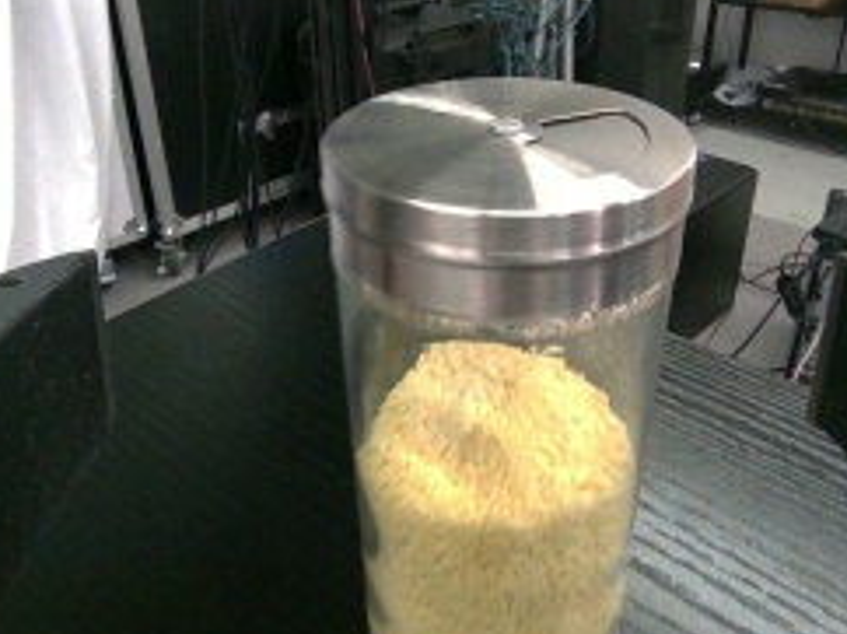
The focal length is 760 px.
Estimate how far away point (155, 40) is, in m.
1.772
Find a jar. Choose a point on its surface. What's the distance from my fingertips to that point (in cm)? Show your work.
Where the fingertips would meet: at (448, 280), depth: about 11.2 cm
Jar: at (509, 180), depth: about 9.0 cm
Forward = object depth - fingertip depth = 9.0 - 11.2 = -2.2 cm
Right of the fingertips: about 0.6 cm
Down from the fingertips: about -1.3 cm
Total distance = sqrt(forward^2 + right^2 + down^2) = sqrt((-2.2)^2 + 0.6^2 + (-1.3)^2) = 2.6 cm
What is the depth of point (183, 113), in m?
1.881
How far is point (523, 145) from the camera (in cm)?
9.9
